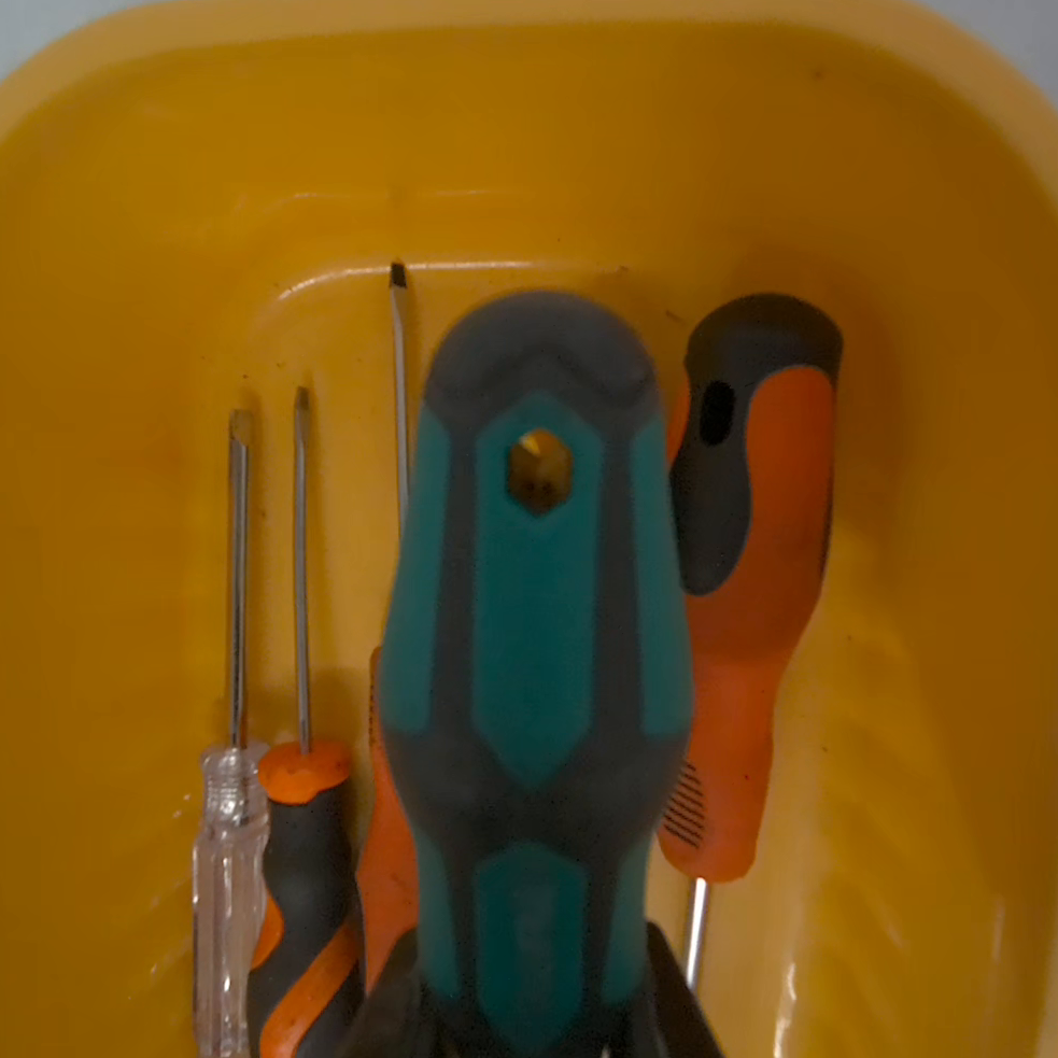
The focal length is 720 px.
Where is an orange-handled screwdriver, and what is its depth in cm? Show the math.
Position in the image: (769, 343)
Edges: (725, 880), (763, 294)
Size in the image = √((763 - 725)² + (880 - 294)²) = 587 px
Actual size ≈ 9.9 cm
Depth = focal length · actual size / size in the image = 720 · 9.9 / 587 = 12.1 cm
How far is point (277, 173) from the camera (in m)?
0.119
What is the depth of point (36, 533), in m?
0.124
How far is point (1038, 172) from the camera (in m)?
0.078
